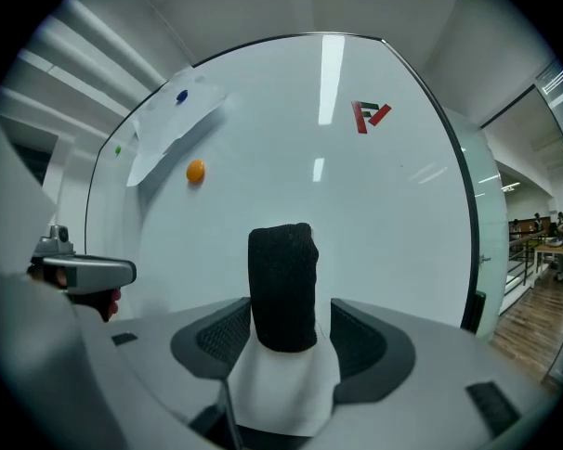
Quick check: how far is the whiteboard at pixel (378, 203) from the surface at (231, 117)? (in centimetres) About 21.8 centimetres
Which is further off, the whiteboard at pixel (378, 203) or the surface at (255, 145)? The surface at (255, 145)
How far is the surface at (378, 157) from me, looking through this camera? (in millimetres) About 127 millimetres
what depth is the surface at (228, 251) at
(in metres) About 0.148 metres
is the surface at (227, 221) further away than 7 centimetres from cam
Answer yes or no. Yes
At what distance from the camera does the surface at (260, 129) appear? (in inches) About 6.1 inches
